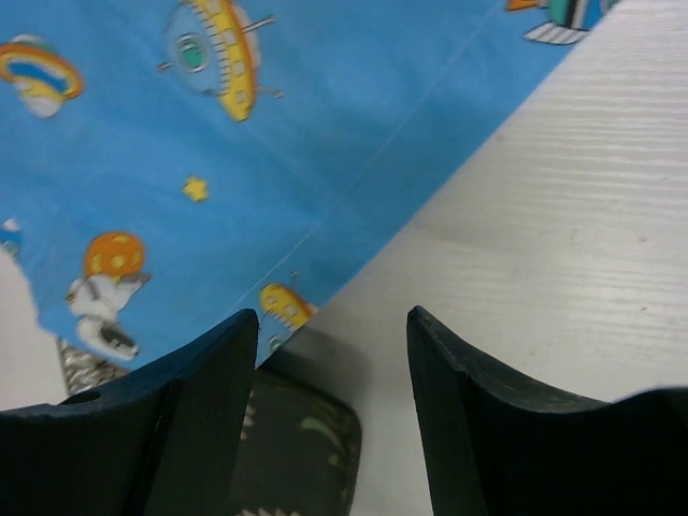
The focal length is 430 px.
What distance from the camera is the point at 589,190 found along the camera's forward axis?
14.4 cm

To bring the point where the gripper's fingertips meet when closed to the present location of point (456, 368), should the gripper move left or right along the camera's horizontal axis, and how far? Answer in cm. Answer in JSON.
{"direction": "right", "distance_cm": 2.9}

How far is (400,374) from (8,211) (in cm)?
24.6

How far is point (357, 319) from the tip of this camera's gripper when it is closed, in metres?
0.052

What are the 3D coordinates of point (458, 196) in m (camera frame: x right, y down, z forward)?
(0.042, -0.024, 0.159)

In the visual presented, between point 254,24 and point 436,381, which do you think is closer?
point 436,381

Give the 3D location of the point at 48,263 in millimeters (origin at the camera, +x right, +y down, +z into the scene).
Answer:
(-180, 2, 255)

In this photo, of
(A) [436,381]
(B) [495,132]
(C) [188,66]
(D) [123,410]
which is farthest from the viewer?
(C) [188,66]

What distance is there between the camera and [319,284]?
19.5 centimetres

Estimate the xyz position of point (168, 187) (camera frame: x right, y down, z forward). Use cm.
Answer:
(-8.4, -3.5, 20.1)

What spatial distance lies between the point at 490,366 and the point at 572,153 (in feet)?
0.292

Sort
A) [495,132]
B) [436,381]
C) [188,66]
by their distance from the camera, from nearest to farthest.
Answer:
[436,381]
[495,132]
[188,66]

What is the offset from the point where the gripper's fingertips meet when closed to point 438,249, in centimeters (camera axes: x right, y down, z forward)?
(4.2, -2.4, 2.2)

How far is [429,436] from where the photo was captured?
0.108m

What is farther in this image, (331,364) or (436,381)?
(331,364)

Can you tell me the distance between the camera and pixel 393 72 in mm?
148

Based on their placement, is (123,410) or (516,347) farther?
(516,347)

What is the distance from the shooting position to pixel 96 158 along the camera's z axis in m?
0.208

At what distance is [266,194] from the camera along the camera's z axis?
184mm

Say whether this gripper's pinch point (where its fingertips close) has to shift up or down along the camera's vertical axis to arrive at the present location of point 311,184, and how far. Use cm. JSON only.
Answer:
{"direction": "up", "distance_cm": 5.1}

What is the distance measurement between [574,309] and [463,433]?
11.0 centimetres

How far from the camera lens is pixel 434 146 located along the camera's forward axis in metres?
0.153

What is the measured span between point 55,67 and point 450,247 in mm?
195

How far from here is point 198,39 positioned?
0.166 m

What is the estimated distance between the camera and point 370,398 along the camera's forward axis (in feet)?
0.713

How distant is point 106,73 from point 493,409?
20.6cm

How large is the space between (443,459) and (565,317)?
3.93 inches
